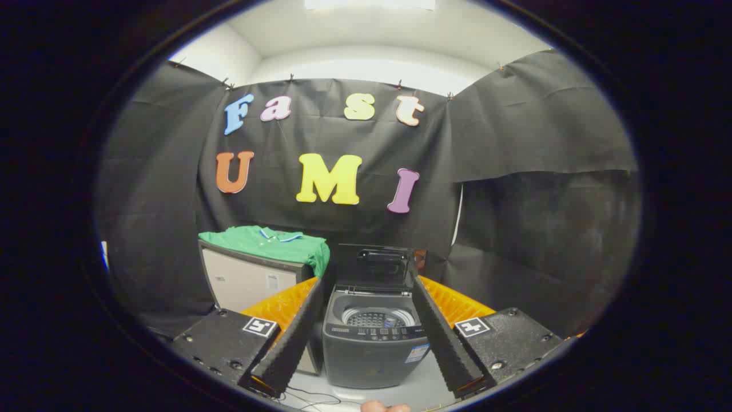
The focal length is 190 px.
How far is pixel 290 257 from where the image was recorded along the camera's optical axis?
44.1cm

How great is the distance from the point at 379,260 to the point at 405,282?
0.523 ft

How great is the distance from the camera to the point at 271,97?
2.923 ft

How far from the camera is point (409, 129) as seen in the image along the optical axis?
39.31 inches

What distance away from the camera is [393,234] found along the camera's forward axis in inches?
43.50

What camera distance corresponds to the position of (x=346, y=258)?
71.0cm

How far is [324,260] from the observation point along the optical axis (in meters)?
0.594

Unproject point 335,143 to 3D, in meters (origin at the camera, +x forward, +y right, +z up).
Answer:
(0.966, -0.198, 0.449)

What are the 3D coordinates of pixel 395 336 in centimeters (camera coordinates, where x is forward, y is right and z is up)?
(41.4, 6.9, -39.5)

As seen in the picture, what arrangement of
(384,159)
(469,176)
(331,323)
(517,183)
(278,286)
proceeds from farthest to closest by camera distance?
(384,159)
(469,176)
(517,183)
(331,323)
(278,286)

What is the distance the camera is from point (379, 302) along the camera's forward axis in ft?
2.249

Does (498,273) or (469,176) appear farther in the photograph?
(469,176)

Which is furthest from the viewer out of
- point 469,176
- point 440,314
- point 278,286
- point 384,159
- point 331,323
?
point 384,159

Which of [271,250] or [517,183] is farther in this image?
[517,183]

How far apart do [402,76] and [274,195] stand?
125.1 centimetres

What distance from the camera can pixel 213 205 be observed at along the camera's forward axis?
924 millimetres

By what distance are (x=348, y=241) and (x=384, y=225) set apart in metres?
0.237

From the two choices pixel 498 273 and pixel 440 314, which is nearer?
pixel 440 314

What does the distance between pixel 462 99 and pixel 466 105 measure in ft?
0.263

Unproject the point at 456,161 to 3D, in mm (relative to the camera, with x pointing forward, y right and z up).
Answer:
(974, 498, 347)

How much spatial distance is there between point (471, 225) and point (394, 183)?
0.501m

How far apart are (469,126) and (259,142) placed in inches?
48.41

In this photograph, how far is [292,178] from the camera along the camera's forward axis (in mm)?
970
